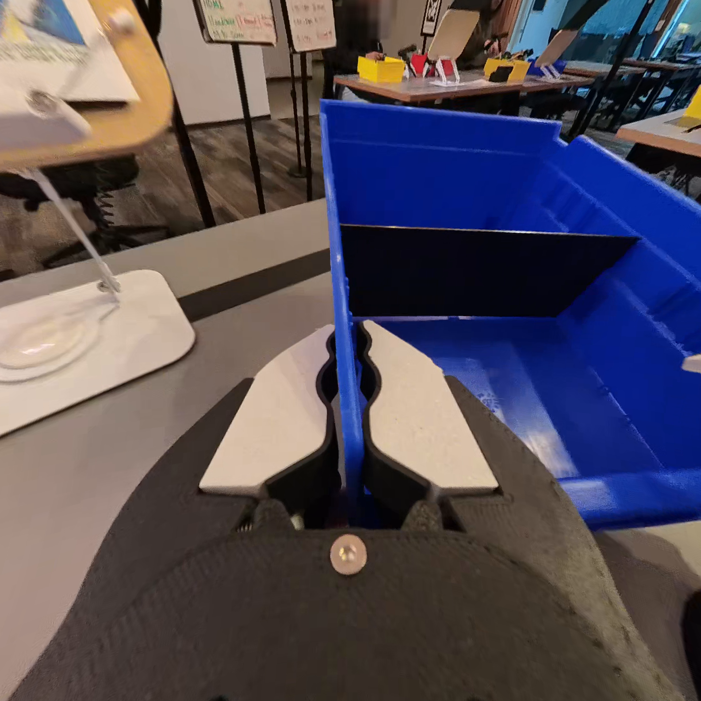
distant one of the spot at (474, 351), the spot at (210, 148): spot at (210, 148)
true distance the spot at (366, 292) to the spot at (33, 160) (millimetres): 212
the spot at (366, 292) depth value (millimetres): 206
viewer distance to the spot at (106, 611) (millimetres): 46
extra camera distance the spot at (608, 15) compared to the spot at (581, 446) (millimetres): 4364
